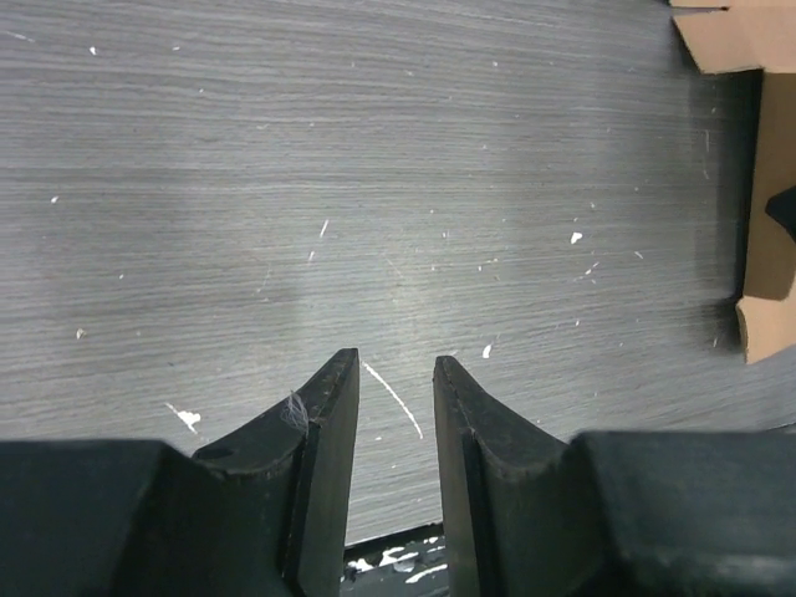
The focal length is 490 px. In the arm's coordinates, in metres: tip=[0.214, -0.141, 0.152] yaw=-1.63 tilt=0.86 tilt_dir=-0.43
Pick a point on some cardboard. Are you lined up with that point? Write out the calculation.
Cardboard: at (750, 34)
Spot straight below the gripper: (297, 308)
Gap right in the picture ≈ 0.348 m
Gap up in the picture ≈ 0.204 m
Picture right, in the arm's axes = (cos(yaw), sin(yaw)) = (cos(-1.63), sin(-1.63)) = (-0.059, -0.998)
Picture up, in the arm's axes = (-sin(yaw), cos(yaw)) = (0.998, -0.059)
Move = gap right × picture right + gap up × picture up = 0.348 × (-0.059, -0.998) + 0.204 × (0.998, -0.059) = (0.183, -0.359) m
New position = tip + move = (0.214, -0.141) + (0.183, -0.359) = (0.397, -0.500) m
Length of the move = √(0.183² + (-0.359)²) = 0.403 m
Lined up (within 0.02 m)? 0.403 ≥ 0.02, so no
